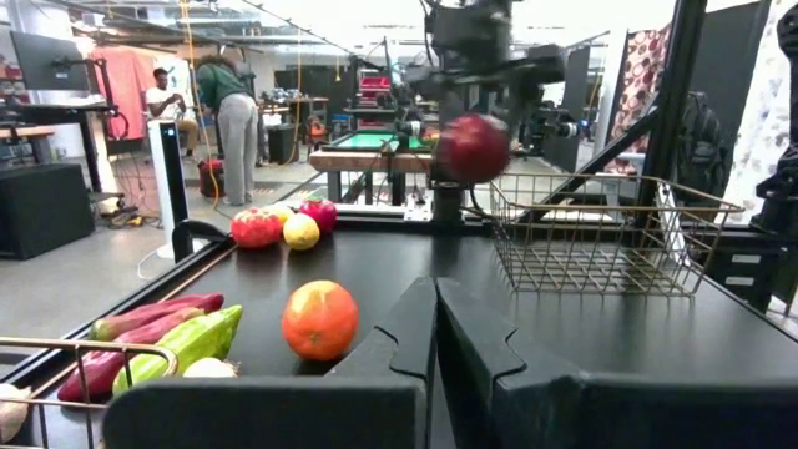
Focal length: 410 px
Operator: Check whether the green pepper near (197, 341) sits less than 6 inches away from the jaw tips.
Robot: no
